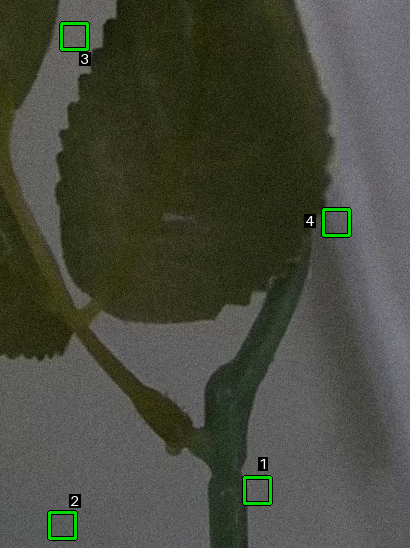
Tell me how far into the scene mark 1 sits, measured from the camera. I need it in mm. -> 399
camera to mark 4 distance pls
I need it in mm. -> 348
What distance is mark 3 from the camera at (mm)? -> 309
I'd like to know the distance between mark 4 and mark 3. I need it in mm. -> 154
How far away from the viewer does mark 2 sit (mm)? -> 397
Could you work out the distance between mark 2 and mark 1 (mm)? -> 113
